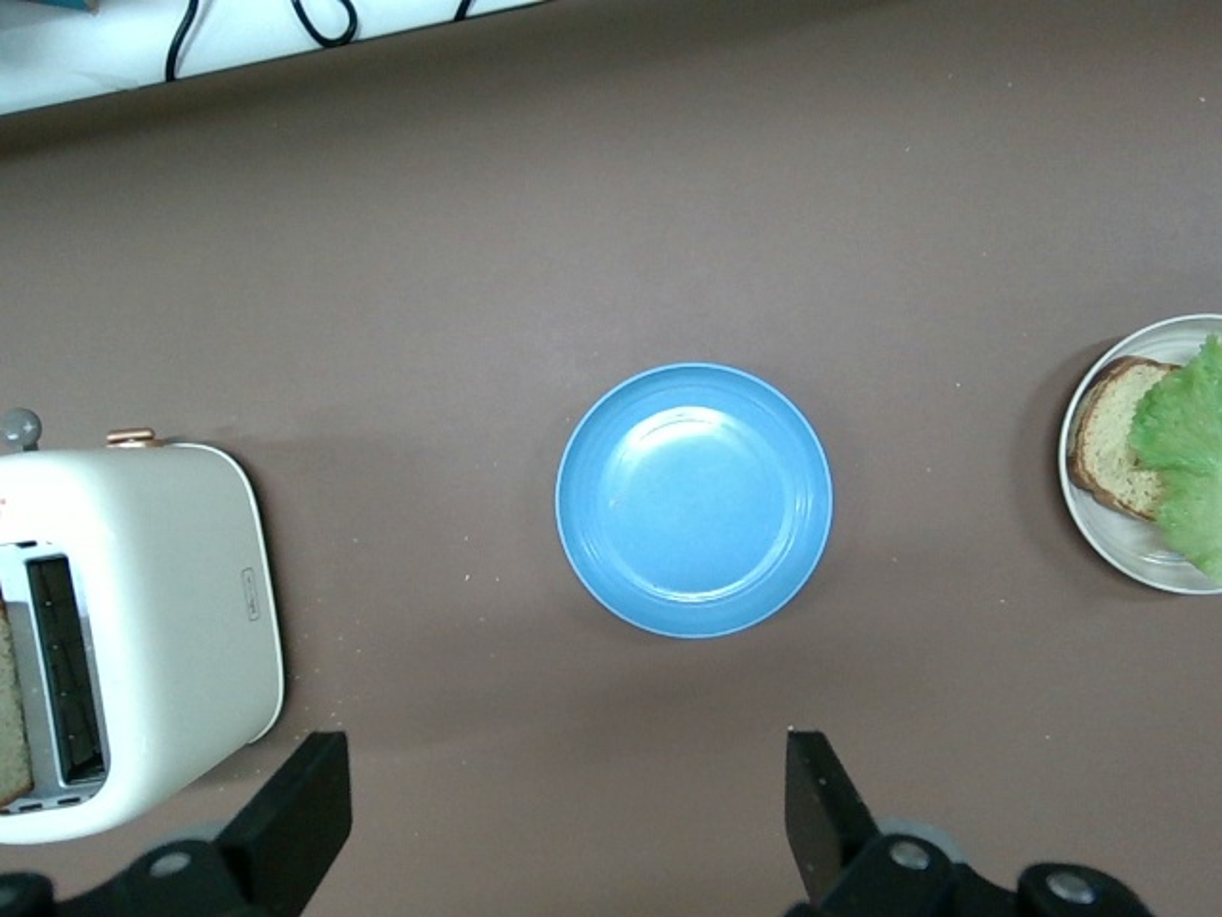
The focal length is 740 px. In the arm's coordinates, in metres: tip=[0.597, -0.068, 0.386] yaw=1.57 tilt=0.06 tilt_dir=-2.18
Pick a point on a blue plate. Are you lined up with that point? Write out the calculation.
Blue plate: pixel (694, 486)
Spot straight below the gripper: (631, 522)
Gap right in the picture ≈ 0.046 m
Gap up in the picture ≈ 0.027 m
Picture right, in the arm's axes = (cos(yaw), sin(yaw)) = (cos(1.57), sin(1.57)) = (0.001, 1.000)
Picture up, in the arm's axes = (-sin(yaw), cos(yaw)) = (-1.000, 0.001)
Move = gap right × picture right + gap up × picture up = 0.046 × (0.001, 1.000) + 0.027 × (-1.000, 0.001) = (-0.027, 0.046) m
New position = tip + move = (0.597, -0.068) + (-0.027, 0.046) = (0.570, -0.022) m
Length of the move = √((-0.027)² + 0.046²) = 0.053 m
Lined up (within 0.02 m)? 0.053 ≥ 0.02, so no
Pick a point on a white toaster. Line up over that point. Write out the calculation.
White toaster: pixel (134, 554)
Spot straight below the gripper: (631, 522)
Gap right in the picture ≈ -0.280 m
Gap up in the picture ≈ 0.004 m
Picture right, in the arm's axes = (cos(yaw), sin(yaw)) = (cos(1.57), sin(1.57)) = (0.001, 1.000)
Picture up, in the arm's axes = (-sin(yaw), cos(yaw)) = (-1.000, 0.001)
Move = gap right × picture right + gap up × picture up = -0.280 × (0.001, 1.000) + 0.004 × (-1.000, 0.001) = (-0.004, -0.280) m
New position = tip + move = (0.597, -0.068) + (-0.004, -0.280) = (0.593, -0.348) m
Length of the move = √((-0.004)² + (-0.280)²) = 0.280 m
Already lined up (within 0.02 m)? 0.280 ≥ 0.02, so no
